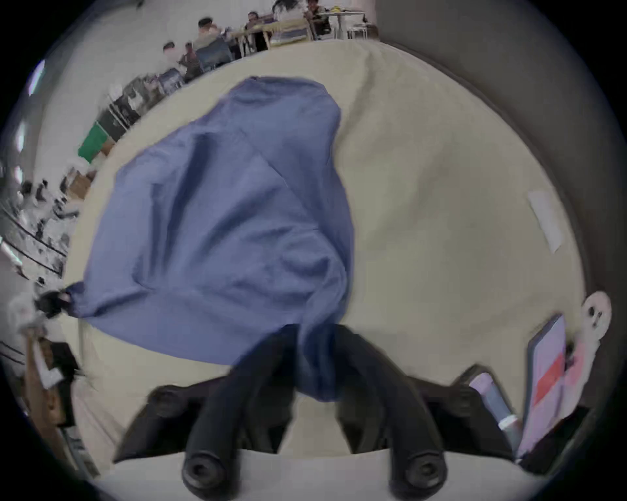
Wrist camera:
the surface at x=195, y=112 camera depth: 0.31m
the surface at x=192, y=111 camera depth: 0.33m
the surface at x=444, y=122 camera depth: 0.17m
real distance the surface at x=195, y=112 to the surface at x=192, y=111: 0.04m
